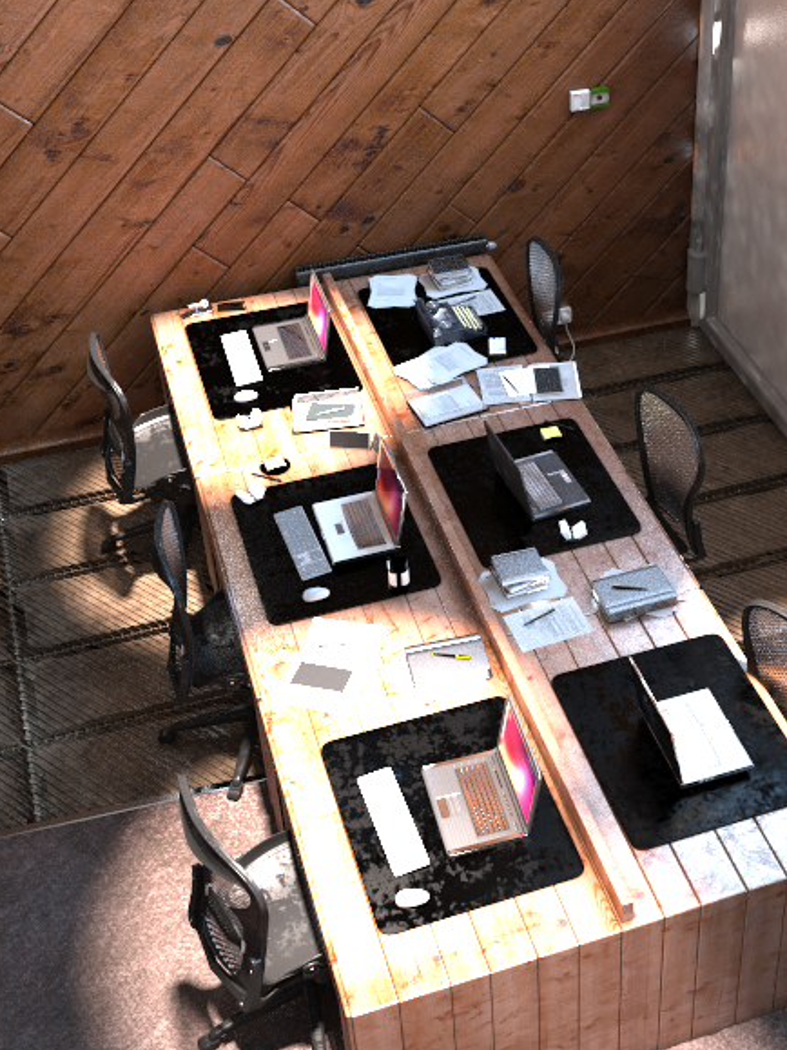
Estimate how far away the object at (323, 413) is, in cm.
718.8
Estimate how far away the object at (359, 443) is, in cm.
697.0
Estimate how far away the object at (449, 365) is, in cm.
752.7
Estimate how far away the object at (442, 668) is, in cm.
588.4
